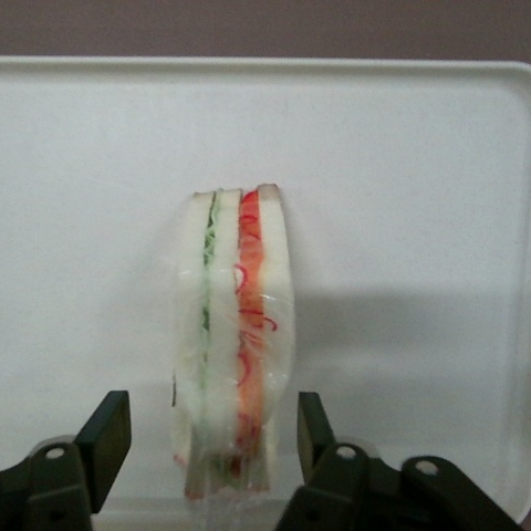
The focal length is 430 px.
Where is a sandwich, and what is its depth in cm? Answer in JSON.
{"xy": [230, 331], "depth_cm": 17.2}
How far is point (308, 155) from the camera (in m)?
0.231
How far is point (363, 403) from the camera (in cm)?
24.8
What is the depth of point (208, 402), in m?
0.170
